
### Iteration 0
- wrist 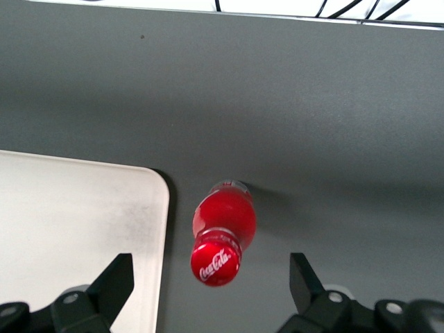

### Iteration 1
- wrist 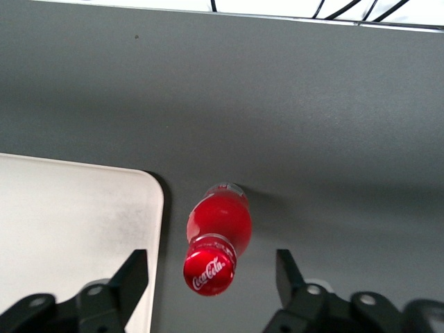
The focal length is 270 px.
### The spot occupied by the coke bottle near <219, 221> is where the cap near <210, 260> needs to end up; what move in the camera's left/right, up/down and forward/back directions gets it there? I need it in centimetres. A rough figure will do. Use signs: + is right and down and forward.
(0, -1, 4)

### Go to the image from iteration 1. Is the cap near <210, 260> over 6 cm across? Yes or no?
no

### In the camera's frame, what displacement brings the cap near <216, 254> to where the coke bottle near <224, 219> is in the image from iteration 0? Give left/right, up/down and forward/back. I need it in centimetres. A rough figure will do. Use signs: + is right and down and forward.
(0, -1, 4)

